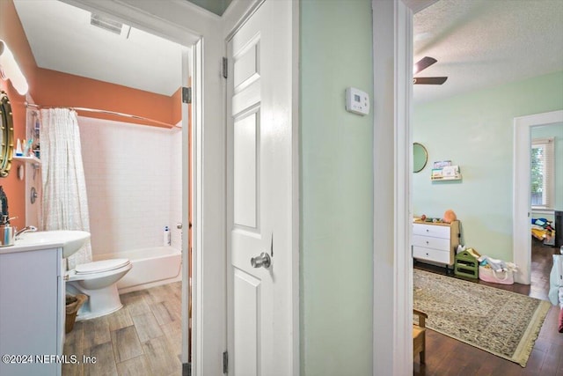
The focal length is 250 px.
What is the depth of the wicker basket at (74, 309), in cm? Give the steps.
Edges: (70, 294), (67, 333)
Physical size ≈ 32.8 cm
Size in the image = √((70 − 67)² + (333 − 294)²) = 39 px
Depth = focal length × physical size / size in the image = 250 × 32.8 / 39 = 210.3 cm
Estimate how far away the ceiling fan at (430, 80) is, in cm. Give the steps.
Edges: (413, 78), (447, 78)
Physical size ≈ 34.1 cm
Size in the image = 447 − 413 = 34 px
Depth = focal length × physical size / size in the image = 250 × 34.1 / 34 = 250.7 cm
